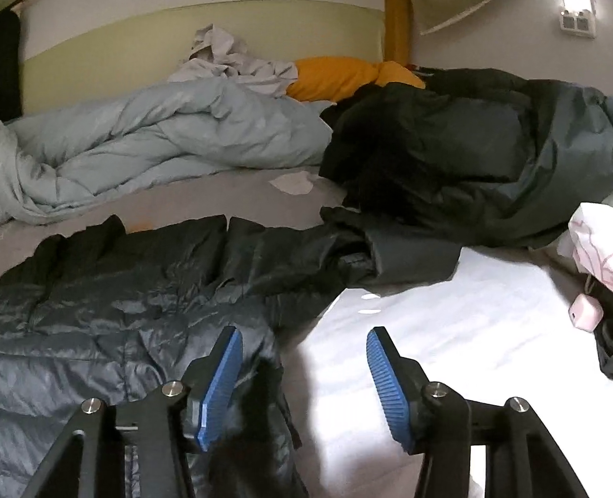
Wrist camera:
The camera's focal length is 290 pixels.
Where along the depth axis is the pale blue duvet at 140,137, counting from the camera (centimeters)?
56.0 cm, roughly.

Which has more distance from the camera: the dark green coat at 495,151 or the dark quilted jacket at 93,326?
The dark green coat is deeper.

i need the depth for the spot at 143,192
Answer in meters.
Maybe 0.570 m.

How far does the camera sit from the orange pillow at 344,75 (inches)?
The camera is 30.5 in from the orange pillow at 344,75.

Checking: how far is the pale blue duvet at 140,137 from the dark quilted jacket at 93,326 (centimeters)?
I get 50.6 cm.

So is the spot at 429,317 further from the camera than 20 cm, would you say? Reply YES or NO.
YES

